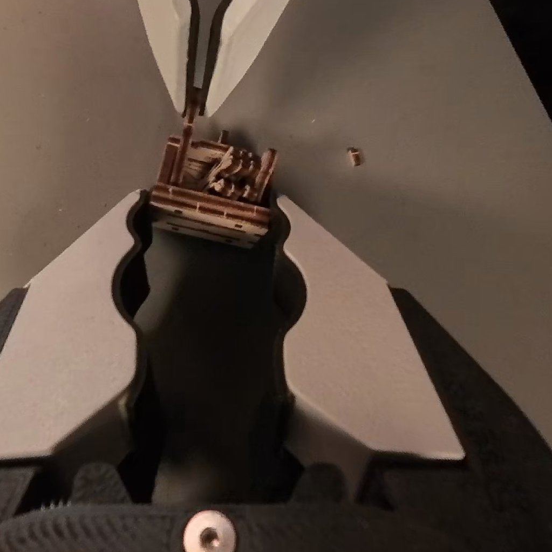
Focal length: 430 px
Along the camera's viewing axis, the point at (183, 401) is 0.136 metres out.
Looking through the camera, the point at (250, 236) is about 0.132 metres away.
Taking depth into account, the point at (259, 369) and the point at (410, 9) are 0.171 metres apart.
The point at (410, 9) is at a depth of 0.197 metres.
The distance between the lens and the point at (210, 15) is 0.171 metres.
